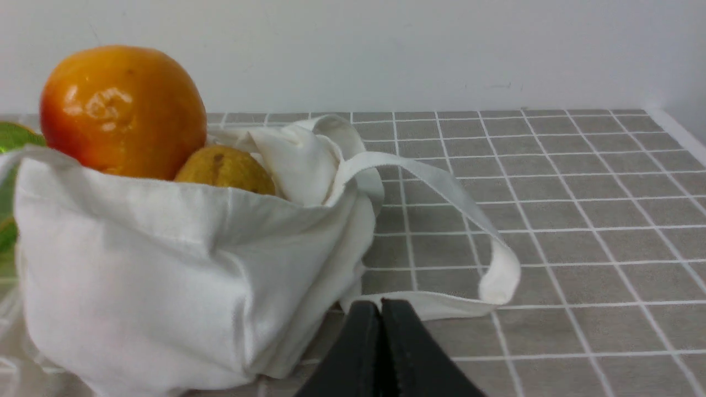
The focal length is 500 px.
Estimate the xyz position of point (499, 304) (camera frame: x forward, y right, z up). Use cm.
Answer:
(29.3, 8.0, -5.6)

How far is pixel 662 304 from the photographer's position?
13.24 inches

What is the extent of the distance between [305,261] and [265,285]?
1.08 inches

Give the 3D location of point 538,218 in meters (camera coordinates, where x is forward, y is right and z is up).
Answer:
(0.419, 0.146, -0.009)

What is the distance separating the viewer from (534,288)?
0.353m

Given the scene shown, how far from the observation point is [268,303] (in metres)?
0.239

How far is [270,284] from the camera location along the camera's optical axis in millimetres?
239

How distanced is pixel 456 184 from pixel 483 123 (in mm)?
300

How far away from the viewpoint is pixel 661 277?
0.358m

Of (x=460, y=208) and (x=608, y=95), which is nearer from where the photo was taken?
(x=460, y=208)

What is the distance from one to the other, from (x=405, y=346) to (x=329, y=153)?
262 mm

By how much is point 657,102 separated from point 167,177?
55.5 centimetres

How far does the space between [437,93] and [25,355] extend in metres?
0.451

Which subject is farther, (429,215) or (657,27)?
(657,27)

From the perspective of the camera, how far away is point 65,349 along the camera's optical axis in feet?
0.802

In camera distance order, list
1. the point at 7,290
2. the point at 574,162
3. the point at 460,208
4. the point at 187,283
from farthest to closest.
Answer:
the point at 574,162 > the point at 7,290 > the point at 460,208 > the point at 187,283

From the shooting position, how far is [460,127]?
0.561m

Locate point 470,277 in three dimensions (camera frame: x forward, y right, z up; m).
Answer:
(0.363, 0.077, -0.050)

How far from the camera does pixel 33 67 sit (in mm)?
553

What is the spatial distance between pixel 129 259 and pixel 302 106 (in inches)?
15.14

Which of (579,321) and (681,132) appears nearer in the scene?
(579,321)

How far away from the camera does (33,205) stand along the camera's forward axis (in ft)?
0.712

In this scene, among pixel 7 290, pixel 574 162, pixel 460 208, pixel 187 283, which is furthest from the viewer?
pixel 574 162
